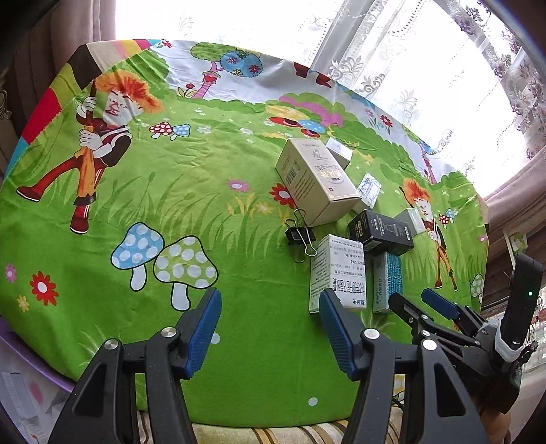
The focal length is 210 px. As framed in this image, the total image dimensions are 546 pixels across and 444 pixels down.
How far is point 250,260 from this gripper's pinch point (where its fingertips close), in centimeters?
7.0

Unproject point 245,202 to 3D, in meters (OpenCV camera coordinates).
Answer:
(-0.025, -0.036, 0.224)

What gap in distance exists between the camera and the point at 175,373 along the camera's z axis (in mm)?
60

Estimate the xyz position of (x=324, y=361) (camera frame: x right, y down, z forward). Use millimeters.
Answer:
(53, 121, 172)

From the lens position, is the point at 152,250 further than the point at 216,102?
No

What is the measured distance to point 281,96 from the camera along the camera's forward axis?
378 mm

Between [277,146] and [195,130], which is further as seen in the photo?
[277,146]

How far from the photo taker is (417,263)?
0.28 metres

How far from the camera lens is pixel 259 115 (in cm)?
32.0

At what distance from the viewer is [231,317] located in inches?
6.60

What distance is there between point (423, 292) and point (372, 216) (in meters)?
0.12

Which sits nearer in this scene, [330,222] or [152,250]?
[152,250]

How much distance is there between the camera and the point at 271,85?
0.38 metres

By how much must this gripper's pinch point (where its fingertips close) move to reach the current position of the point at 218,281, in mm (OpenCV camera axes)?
(-44, 5, 47)

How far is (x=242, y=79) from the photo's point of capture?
0.36 meters

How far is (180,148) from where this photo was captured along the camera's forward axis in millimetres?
235

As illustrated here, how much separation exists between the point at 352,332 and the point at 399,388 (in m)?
0.22

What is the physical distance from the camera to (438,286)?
0.27 meters

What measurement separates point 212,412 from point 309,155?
0.27 m

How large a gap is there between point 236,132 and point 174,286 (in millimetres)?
228

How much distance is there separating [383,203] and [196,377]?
34.7cm

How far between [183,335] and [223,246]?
12.4 cm

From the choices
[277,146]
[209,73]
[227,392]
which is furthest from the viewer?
[209,73]

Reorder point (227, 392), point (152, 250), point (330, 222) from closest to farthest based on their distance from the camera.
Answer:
point (227, 392)
point (152, 250)
point (330, 222)

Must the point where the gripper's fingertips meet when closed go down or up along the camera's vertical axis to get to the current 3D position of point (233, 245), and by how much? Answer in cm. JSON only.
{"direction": "up", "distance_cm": 2.6}

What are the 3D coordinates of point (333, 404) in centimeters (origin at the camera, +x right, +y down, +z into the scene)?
(6.4, 16.6, 15.2)

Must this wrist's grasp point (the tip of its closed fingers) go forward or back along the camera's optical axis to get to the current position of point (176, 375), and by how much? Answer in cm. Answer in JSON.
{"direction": "back", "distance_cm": 7.1}
